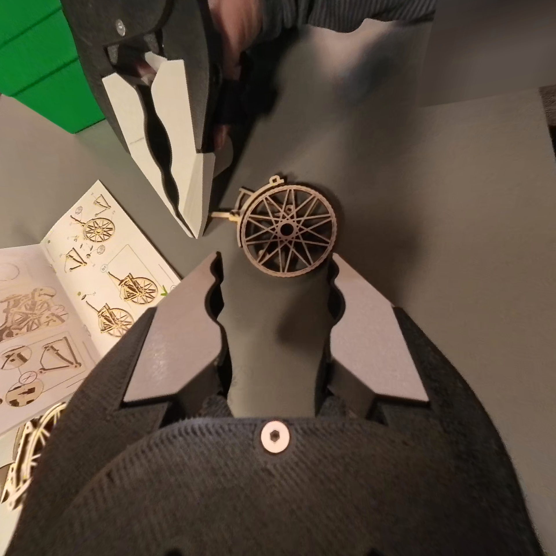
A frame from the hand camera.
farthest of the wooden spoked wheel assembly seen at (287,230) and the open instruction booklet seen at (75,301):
open instruction booklet
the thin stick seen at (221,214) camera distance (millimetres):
180
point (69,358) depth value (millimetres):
175
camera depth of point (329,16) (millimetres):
155
